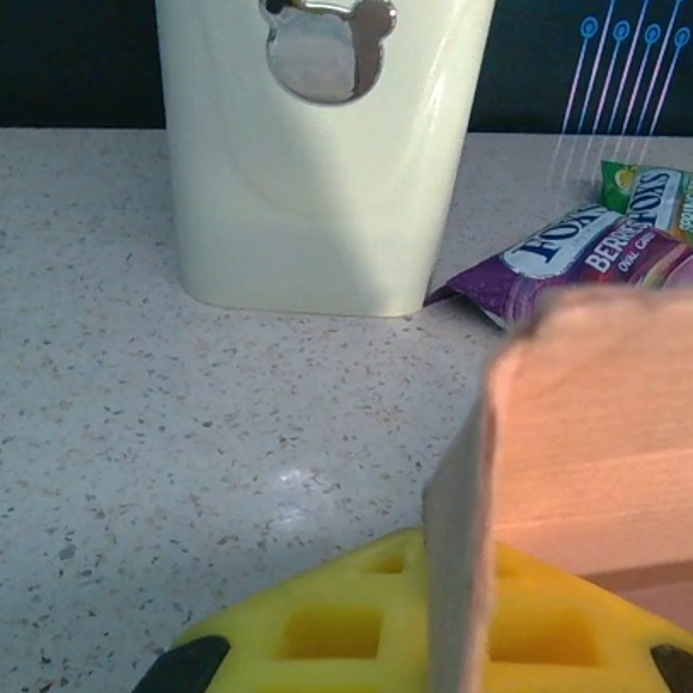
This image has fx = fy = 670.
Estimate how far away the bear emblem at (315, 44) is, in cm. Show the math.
Real size ≈ 4.1 cm
Edge pixels: (268, 37), (382, 54)
Apparent size = √((382 − 268)² + (54 − 37)²) = 115 px
Depth = focal length × real size ÷ apparent size = 670 × 4.1 ÷ 115 = 23.9 cm
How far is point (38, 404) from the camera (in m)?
0.233
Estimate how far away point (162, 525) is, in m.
0.201
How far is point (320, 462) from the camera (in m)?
0.232
